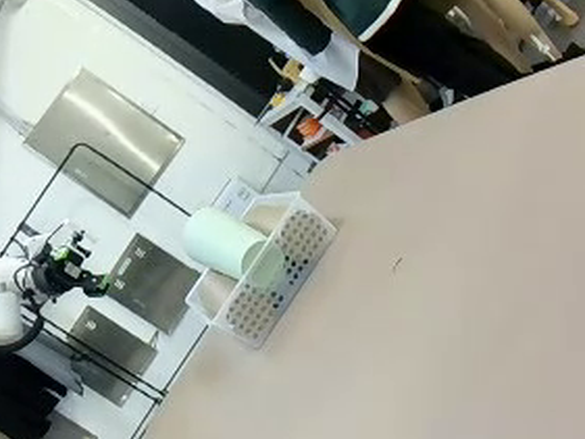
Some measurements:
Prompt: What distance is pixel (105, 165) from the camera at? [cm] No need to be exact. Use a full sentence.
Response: The estimated depth of pixel (105, 165) from the camera is 438 cm.

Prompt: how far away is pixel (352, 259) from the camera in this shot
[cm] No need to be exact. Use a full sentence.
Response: Measured from the camera, pixel (352, 259) is 87 cm away.

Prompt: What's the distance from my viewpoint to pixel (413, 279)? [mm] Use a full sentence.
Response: Looking through the camera, pixel (413, 279) is about 699 mm away.

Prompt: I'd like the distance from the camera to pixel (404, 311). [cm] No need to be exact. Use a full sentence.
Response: From where the picture was taken, pixel (404, 311) is about 67 cm away.

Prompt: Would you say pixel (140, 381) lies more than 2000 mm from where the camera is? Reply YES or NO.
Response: YES

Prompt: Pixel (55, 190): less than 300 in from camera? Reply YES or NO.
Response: YES

